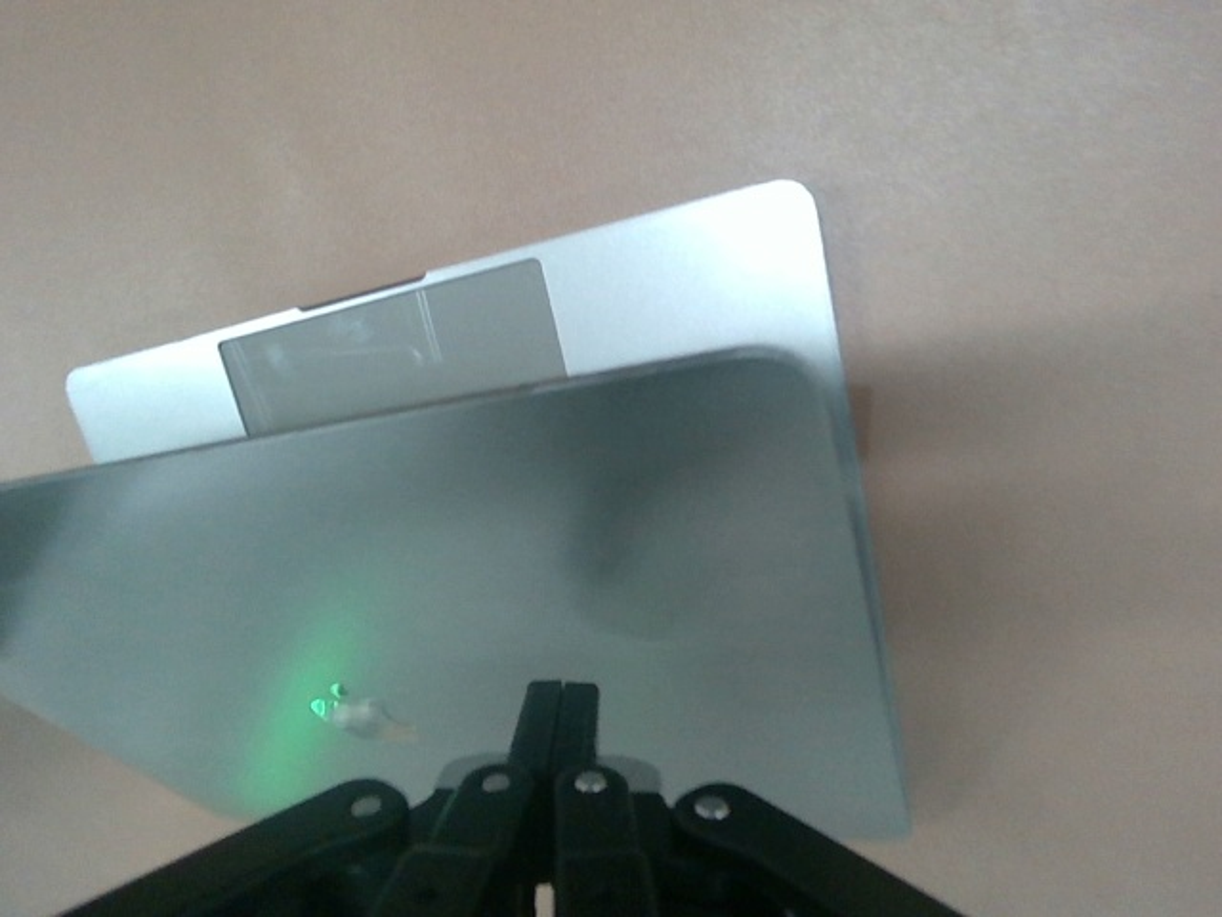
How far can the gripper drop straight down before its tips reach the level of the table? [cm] 9.5
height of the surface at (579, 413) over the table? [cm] 2.4
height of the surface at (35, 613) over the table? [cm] 2.6
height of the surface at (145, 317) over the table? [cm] 0.0
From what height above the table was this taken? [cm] 23.1
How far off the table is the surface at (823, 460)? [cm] 1.8
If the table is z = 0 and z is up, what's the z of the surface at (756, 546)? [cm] 1.6
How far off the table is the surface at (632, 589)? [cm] 1.7
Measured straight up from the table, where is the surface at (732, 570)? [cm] 1.6
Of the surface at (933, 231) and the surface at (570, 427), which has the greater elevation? surface at (570, 427)
